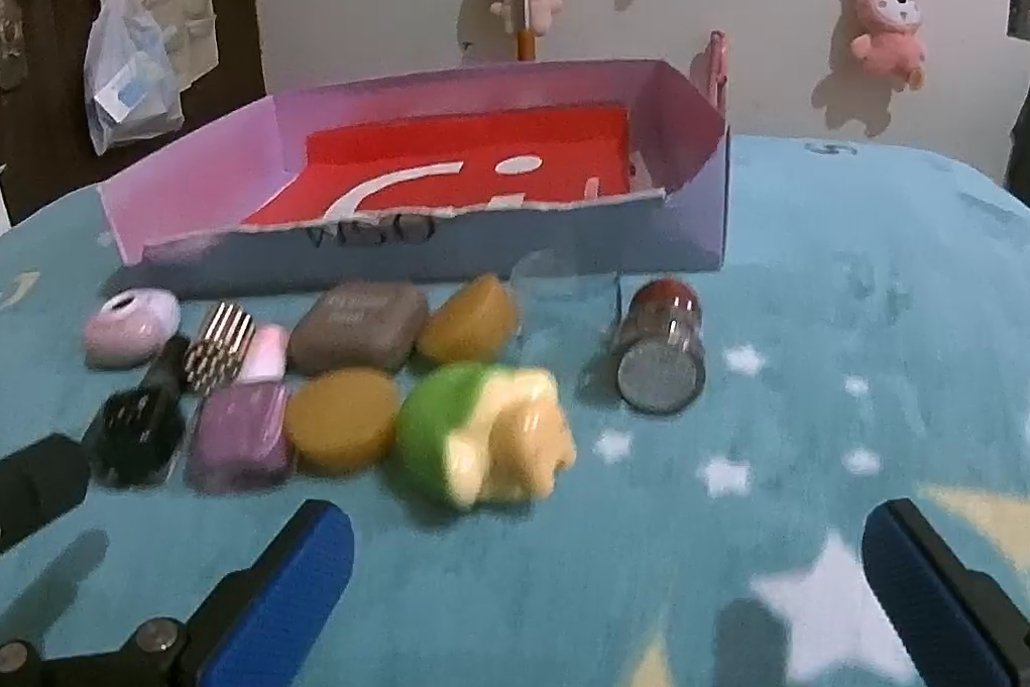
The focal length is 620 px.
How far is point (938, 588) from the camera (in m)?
0.077
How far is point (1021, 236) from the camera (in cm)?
31.9
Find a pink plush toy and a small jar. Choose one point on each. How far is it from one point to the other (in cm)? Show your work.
Pink plush toy: at (887, 7), depth ≈ 101.6 cm
Small jar: at (657, 353), depth ≈ 18.6 cm
Offset in the image plane ≈ 84.1 cm
Depth offset = 101.6 − 18.6 = 83.0 cm
Total distance = √(offset in the image plane² + depth offset²) = √(84.1² + 83.0²) = 118.2 cm
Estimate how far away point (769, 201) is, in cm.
35.8
